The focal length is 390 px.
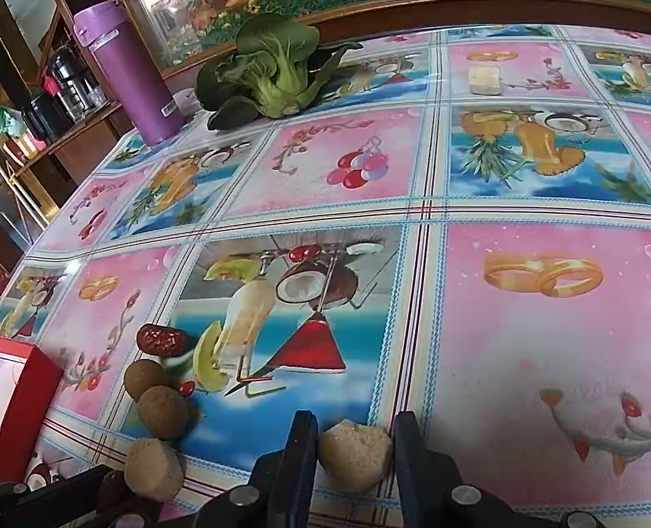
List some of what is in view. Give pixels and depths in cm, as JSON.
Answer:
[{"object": "pale beige fruit", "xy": [356, 457], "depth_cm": 10.5}]

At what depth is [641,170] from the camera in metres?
0.171

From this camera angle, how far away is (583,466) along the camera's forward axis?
0.295 feet

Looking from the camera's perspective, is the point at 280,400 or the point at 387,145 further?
the point at 387,145

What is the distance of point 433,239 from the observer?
179 mm

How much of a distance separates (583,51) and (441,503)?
438 millimetres

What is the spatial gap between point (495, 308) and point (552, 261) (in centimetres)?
3.8

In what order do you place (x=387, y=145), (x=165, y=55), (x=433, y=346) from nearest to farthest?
1. (x=433, y=346)
2. (x=387, y=145)
3. (x=165, y=55)

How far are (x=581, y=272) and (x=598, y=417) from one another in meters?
0.066

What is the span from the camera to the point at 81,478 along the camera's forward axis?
12.0 cm

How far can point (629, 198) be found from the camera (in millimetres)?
159

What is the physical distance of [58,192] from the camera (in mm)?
1749

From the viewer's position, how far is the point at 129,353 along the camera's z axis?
196 millimetres

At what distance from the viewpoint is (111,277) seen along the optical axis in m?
0.261

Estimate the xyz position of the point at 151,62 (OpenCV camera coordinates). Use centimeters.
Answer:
(-22.5, -26.8, 41.3)

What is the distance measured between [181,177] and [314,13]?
1.018 metres

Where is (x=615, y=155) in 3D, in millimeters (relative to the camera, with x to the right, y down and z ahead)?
(179, -78, 187)

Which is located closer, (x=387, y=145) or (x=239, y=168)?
(x=387, y=145)
